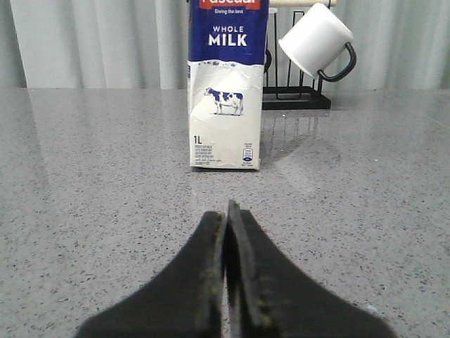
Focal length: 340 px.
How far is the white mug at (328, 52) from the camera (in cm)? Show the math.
Real size ≈ 11.1 cm
Opposite edges: (297, 22), (348, 72)
Size in pixels = √((348 - 297)² + (72 - 22)²) = 71 px
Distance from the camera = focal length · real size / size in pixels = 340 · 11.1 / 71 = 53.2 cm
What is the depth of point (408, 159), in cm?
39.7
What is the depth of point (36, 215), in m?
0.293
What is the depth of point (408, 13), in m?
0.711
